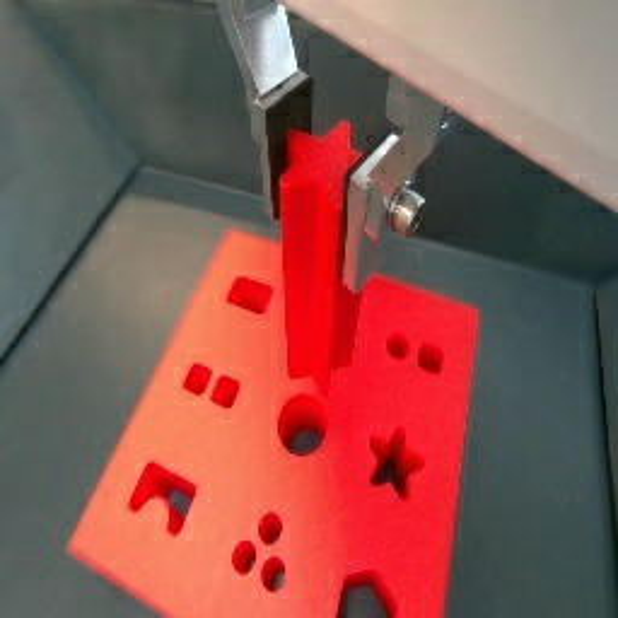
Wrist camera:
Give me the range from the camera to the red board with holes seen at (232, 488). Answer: ~25.0 centimeters
